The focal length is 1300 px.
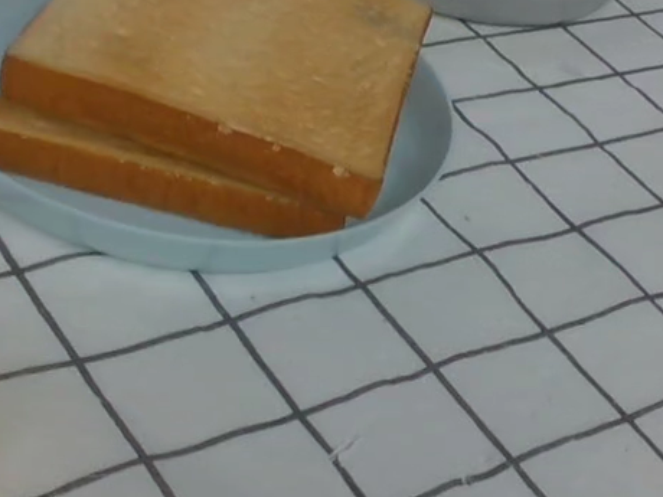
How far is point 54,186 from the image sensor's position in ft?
1.34

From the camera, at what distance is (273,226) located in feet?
1.35

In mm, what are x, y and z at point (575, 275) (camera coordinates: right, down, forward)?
(86, 10, 453)

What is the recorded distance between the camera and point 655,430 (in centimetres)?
39.7

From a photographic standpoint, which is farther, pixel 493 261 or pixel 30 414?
pixel 493 261

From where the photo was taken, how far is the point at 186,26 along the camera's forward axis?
42.7 centimetres

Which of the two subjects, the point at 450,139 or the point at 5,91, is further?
the point at 450,139

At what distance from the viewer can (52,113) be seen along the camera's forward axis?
0.40 metres

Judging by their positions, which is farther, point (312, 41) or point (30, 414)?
point (312, 41)

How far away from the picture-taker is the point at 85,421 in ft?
1.13

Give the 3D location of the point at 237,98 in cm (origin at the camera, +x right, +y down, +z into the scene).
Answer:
(-2.9, -4.7, 40.8)

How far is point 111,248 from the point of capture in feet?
1.28

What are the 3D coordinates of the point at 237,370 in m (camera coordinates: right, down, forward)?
(-0.027, 0.035, 0.373)

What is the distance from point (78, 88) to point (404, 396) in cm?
13.3

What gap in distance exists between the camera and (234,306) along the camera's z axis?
394 mm

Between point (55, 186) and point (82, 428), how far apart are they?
97 millimetres

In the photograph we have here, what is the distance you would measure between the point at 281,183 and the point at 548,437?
112 millimetres

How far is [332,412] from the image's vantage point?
36.8 centimetres

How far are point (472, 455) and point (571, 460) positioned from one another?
3.2cm

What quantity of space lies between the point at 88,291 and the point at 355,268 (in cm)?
8.8

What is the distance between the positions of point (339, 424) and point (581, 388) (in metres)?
0.09
